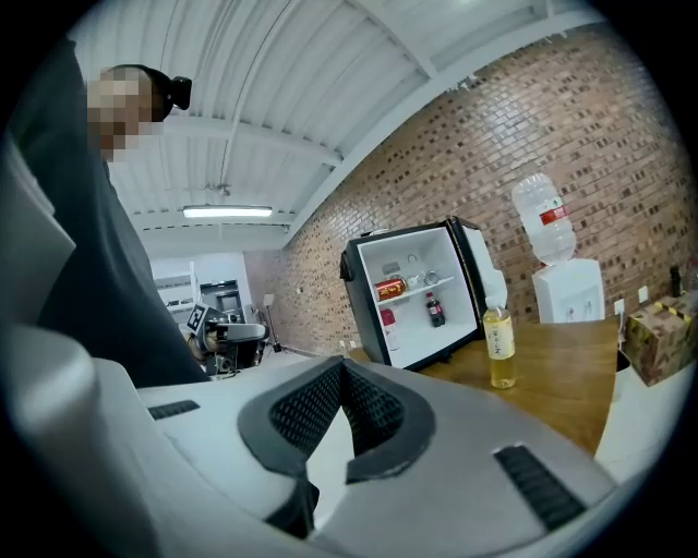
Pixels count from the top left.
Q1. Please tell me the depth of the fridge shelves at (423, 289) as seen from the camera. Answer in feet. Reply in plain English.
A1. About 2.0ft.

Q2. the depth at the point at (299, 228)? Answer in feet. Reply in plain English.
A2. Depth: 9.9ft.

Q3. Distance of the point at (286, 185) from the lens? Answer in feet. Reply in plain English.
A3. It's about 7.9ft away.

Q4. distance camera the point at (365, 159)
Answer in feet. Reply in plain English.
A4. Looks like 5.6ft.

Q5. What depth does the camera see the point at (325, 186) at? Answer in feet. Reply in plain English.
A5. Its depth is about 7.5ft.

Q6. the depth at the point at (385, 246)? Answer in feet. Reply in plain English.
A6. Roughly 2.1ft.

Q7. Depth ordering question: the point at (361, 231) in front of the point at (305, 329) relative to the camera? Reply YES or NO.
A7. YES.

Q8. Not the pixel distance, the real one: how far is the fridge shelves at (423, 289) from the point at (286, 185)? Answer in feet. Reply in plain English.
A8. Approximately 8.9ft.

